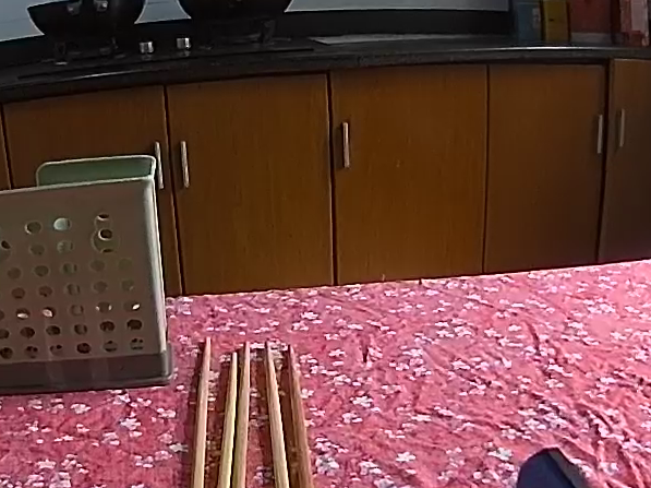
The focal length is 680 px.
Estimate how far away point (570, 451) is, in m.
0.335
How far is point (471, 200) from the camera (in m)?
1.653
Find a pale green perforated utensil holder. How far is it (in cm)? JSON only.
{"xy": [69, 296], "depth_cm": 41.8}
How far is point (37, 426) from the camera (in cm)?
40.4
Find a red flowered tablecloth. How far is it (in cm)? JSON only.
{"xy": [621, 411], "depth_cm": 36.6}
